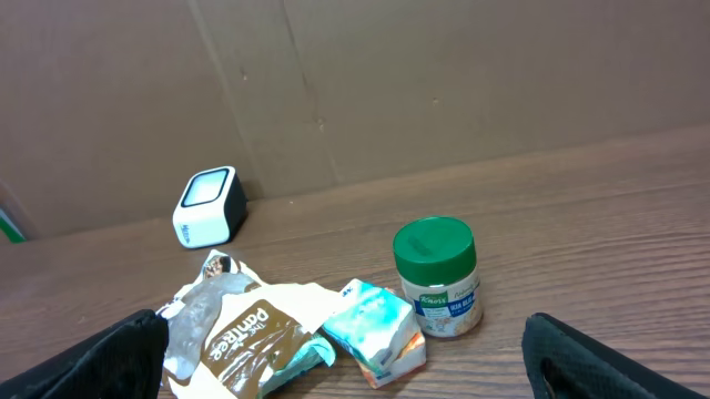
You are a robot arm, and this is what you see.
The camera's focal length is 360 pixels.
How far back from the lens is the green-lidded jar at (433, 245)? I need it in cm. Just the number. 28.1
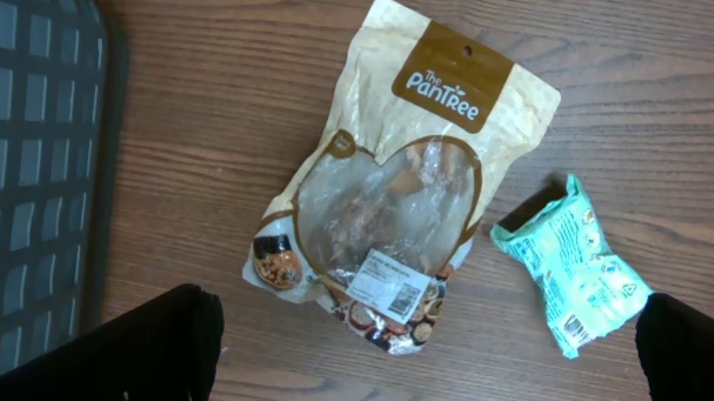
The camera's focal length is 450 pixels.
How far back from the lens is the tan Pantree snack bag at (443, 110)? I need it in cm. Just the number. 30.5
